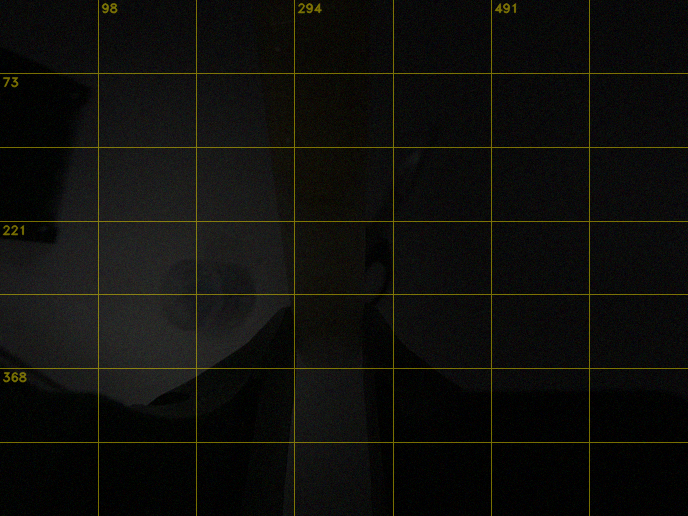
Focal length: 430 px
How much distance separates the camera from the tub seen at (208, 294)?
34.7 cm
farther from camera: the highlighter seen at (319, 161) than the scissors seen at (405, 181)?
nope
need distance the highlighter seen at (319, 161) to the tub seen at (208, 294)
27.8 cm
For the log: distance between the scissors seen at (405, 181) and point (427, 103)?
6.2 cm
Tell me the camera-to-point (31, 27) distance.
53.7 cm
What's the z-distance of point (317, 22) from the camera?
7.8 cm
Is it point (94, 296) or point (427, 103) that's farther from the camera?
point (94, 296)
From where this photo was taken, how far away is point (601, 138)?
28.0 cm
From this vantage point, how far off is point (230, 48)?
40.9 cm
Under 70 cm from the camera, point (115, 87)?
yep
